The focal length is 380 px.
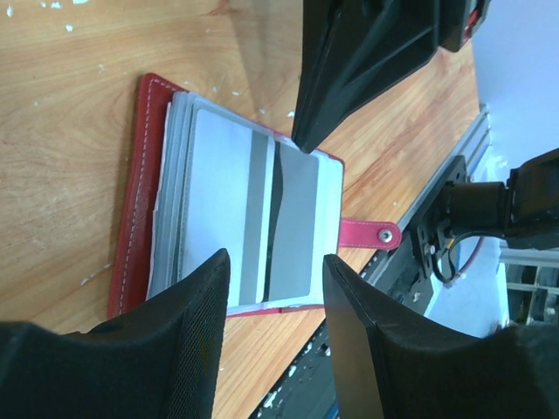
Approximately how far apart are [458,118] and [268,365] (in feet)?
1.465

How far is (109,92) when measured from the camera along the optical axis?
146mm

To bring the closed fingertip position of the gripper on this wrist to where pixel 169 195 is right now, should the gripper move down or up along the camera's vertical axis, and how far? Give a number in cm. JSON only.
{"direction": "up", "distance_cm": 2.6}

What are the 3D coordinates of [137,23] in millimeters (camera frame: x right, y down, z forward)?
(-58, -77, 155)

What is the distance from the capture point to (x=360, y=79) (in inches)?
6.93

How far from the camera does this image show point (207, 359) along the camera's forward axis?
10.0 cm

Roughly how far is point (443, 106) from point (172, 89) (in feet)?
1.317

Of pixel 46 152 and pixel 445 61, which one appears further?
pixel 445 61

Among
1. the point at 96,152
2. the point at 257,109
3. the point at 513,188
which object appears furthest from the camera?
the point at 513,188

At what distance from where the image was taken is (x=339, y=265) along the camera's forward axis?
12.7cm

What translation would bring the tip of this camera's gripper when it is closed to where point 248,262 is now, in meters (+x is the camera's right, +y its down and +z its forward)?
(-0.014, 0.005, 0.033)

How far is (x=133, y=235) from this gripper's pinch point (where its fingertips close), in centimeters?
5.8

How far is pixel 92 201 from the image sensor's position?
141mm

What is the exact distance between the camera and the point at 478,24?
17.1 centimetres

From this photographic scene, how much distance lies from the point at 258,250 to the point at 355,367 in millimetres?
107

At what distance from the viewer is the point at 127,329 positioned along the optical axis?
0.244ft

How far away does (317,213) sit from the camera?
234mm

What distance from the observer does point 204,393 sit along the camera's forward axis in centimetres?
9.6

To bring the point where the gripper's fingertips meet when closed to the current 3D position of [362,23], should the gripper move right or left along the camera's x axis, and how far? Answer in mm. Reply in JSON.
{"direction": "right", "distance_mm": 32}

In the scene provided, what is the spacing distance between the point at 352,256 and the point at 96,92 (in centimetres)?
21.1

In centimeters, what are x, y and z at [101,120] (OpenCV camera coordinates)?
(-6.8, -3.4, 14.4)

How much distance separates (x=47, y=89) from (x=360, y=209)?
22.9cm

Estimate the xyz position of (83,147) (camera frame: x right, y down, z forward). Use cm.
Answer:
(-7.2, -2.3, 13.9)

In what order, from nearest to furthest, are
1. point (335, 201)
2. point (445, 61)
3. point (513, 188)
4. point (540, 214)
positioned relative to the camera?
point (335, 201), point (540, 214), point (513, 188), point (445, 61)

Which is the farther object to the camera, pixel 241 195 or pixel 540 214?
pixel 540 214

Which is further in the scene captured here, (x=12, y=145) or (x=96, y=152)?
(x=96, y=152)

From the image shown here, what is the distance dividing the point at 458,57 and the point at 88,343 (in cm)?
58.7
